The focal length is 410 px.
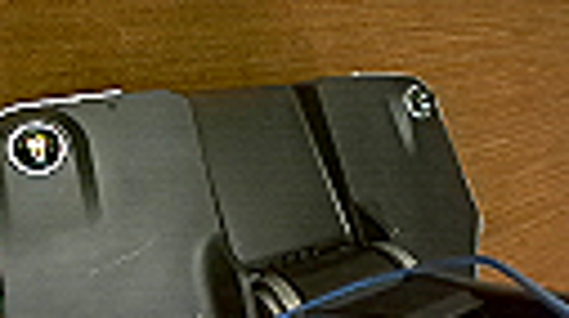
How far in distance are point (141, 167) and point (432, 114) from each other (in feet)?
1.53

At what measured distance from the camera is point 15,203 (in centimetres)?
38.5

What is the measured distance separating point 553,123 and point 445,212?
2.749 feet

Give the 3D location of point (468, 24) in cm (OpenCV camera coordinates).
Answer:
(50.5, -37.2, 115.7)

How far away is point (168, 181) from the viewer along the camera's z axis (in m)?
0.45

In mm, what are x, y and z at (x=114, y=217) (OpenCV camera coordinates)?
(-181, 62, 421)

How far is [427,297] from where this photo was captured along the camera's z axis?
34.4cm

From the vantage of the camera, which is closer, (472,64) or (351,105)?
(351,105)

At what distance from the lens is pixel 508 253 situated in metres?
1.12

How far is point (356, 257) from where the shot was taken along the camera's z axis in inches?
17.90

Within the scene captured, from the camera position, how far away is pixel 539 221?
1190 millimetres

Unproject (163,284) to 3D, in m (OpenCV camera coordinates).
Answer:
(-0.128, 0.133, 0.421)

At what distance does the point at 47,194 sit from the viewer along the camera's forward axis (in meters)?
0.40

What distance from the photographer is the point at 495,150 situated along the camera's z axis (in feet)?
3.67

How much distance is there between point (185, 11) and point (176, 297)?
0.61m

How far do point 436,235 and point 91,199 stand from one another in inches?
18.56

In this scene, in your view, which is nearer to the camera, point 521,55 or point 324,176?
point 324,176

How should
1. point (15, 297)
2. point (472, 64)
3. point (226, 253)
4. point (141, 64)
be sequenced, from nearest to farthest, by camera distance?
point (15, 297) → point (226, 253) → point (141, 64) → point (472, 64)

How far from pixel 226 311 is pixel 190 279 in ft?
0.17

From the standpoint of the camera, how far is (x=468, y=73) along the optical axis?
1120 mm

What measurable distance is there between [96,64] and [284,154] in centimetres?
41.8

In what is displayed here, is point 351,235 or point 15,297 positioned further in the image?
point 351,235

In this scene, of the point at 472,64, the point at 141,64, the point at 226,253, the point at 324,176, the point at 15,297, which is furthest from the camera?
the point at 472,64
